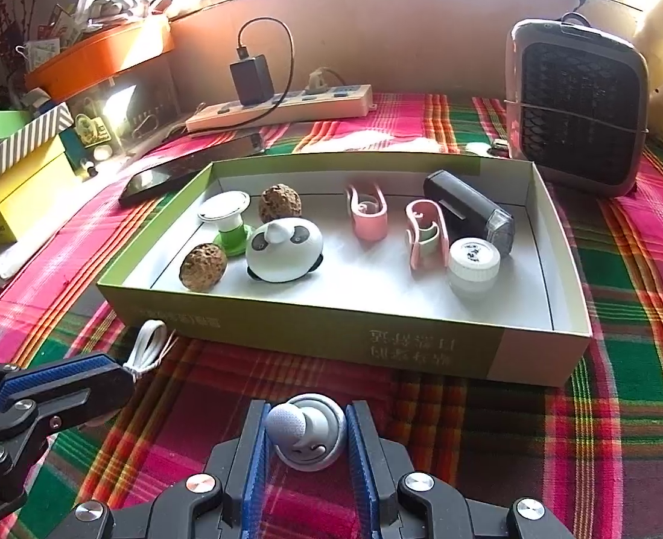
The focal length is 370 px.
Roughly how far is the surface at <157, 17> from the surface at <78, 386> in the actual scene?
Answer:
about 634 mm
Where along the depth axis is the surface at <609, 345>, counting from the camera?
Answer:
about 146 mm
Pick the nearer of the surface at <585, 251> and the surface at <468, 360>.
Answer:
the surface at <468, 360>
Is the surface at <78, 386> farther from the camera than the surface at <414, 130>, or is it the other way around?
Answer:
the surface at <414, 130>
